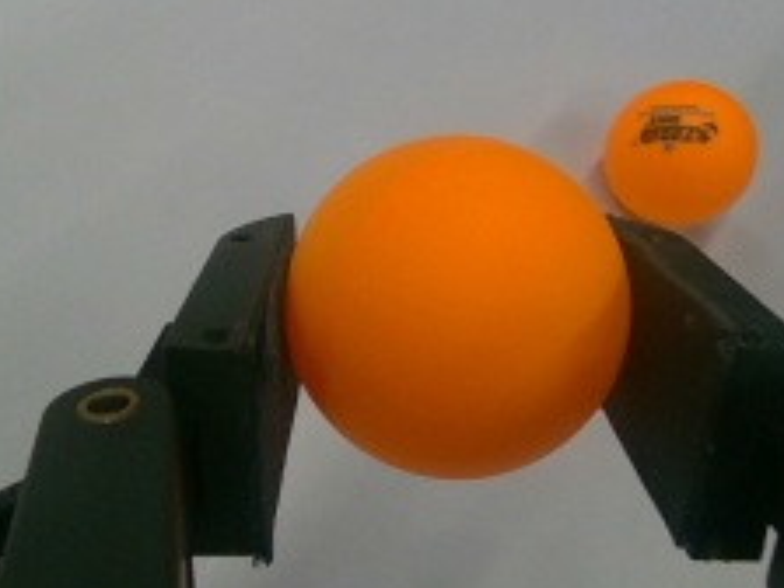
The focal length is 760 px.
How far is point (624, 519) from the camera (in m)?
0.178
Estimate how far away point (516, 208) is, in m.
0.085
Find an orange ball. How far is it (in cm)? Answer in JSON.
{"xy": [456, 292], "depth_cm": 8.0}
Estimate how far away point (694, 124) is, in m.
0.195
